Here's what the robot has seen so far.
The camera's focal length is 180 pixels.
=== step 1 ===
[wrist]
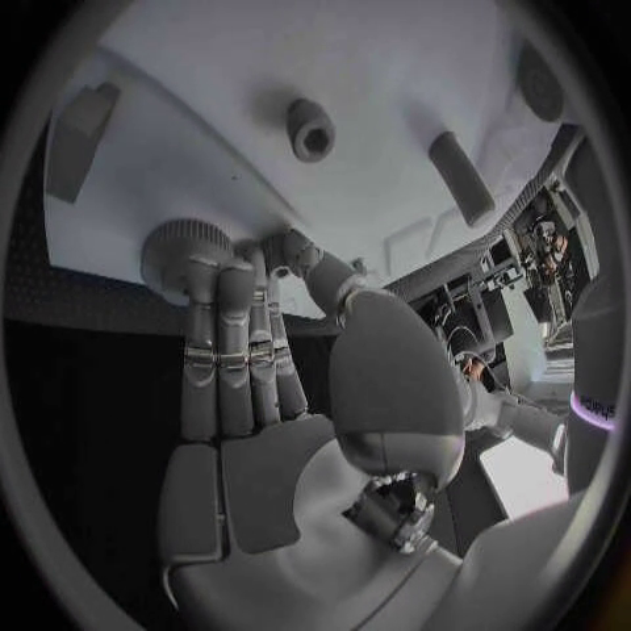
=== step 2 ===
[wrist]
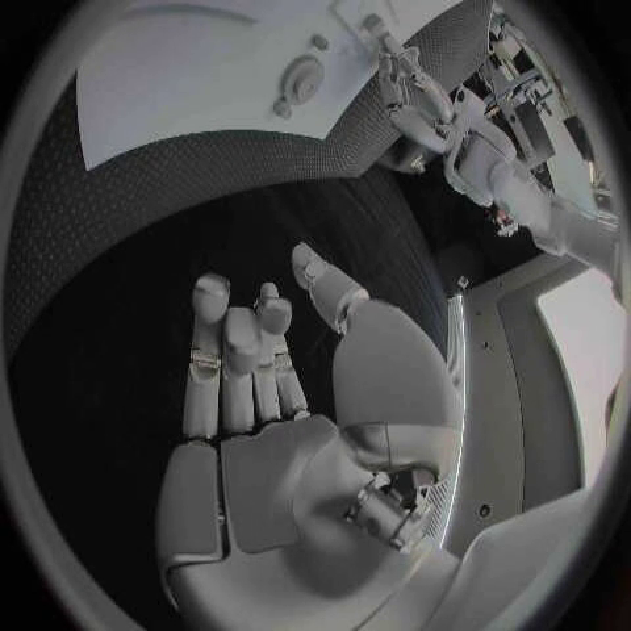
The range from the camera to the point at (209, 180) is 22cm.
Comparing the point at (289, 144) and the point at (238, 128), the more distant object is the point at (289, 144).
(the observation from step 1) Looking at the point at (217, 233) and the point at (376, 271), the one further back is the point at (376, 271).
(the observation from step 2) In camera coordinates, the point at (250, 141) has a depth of 21cm.
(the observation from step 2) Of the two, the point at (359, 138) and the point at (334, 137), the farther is the point at (359, 138).
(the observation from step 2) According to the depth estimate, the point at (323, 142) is 33cm from the camera.
